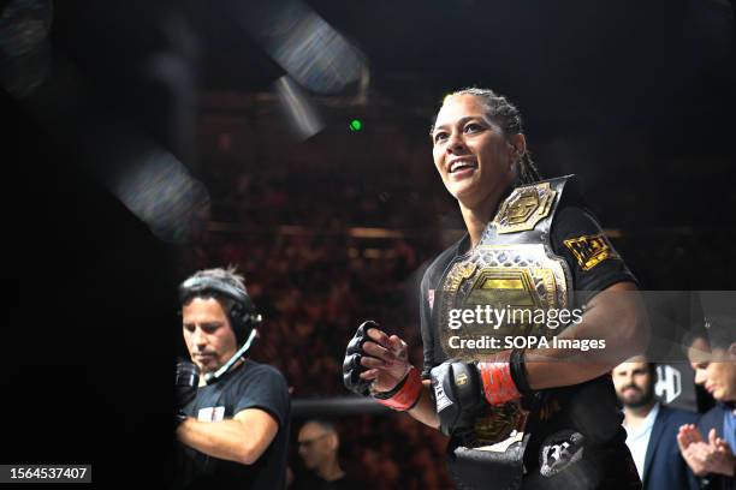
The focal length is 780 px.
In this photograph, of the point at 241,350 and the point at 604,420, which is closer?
the point at 604,420

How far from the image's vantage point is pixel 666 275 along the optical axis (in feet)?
7.80

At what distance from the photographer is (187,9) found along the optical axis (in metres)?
2.75

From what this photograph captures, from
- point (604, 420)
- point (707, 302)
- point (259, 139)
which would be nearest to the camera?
point (604, 420)

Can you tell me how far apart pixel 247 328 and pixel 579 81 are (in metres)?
1.42

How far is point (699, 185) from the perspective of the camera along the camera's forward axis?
8.77ft

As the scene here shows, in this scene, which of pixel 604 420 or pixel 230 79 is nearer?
pixel 604 420

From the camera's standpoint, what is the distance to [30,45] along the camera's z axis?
251 cm

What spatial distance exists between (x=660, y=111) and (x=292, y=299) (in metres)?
1.61

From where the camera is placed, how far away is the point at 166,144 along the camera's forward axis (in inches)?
104

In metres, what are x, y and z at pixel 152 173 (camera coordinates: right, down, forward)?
(-0.73, -0.24, 2.64)

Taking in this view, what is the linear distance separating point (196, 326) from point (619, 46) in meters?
1.76

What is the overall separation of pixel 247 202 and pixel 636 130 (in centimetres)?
156

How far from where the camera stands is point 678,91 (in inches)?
107

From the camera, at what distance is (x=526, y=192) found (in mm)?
1984

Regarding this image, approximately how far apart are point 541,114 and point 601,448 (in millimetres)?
1121

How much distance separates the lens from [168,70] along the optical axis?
8.79 feet

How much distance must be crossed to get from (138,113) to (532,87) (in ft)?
4.22

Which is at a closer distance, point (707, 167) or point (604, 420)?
point (604, 420)

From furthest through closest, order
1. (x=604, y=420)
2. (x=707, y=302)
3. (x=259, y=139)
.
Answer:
(x=259, y=139), (x=707, y=302), (x=604, y=420)

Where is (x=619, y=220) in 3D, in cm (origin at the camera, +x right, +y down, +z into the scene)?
(80, -8, 249)

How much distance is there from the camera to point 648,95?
271 cm

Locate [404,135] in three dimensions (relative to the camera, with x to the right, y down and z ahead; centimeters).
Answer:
(13, -38, 269)
